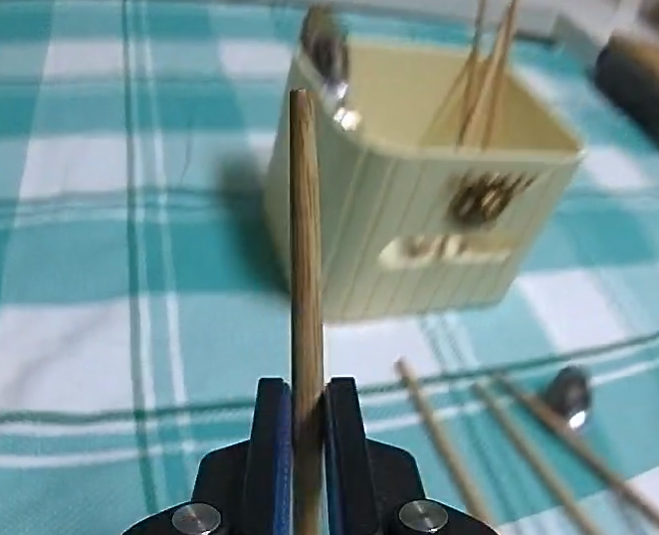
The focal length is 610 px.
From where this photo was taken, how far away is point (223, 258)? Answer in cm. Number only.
38.2

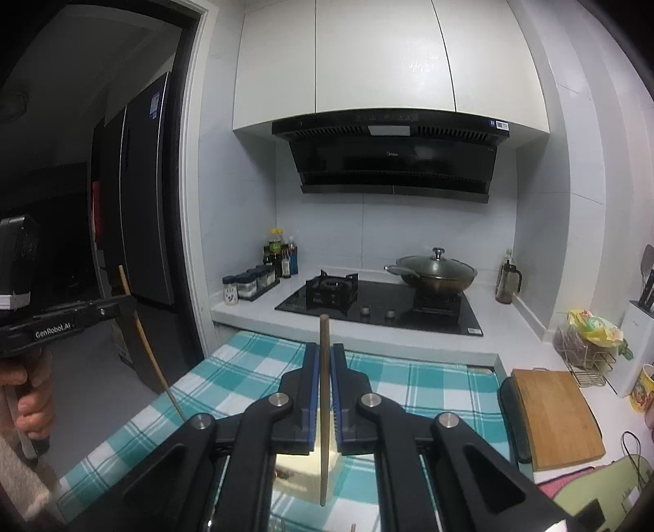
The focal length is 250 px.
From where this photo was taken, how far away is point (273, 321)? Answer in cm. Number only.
83.7

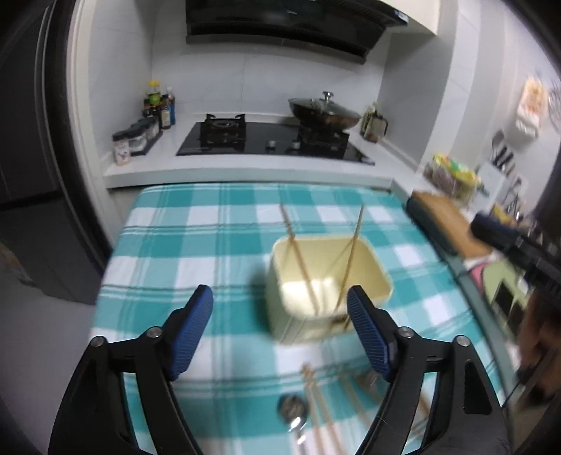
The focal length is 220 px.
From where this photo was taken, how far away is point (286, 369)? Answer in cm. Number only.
28.5

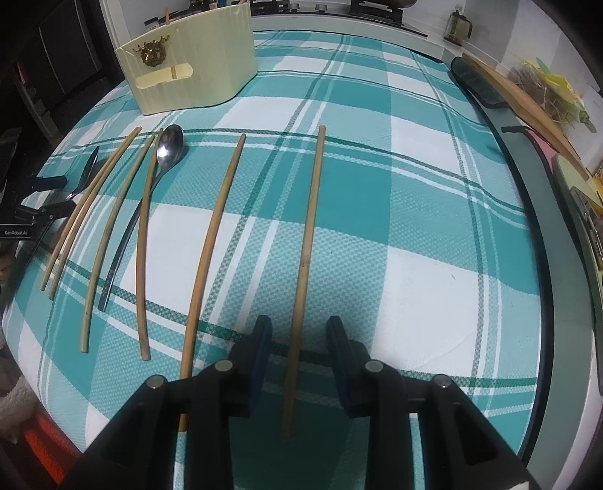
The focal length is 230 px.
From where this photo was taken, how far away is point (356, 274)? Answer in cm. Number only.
13.7

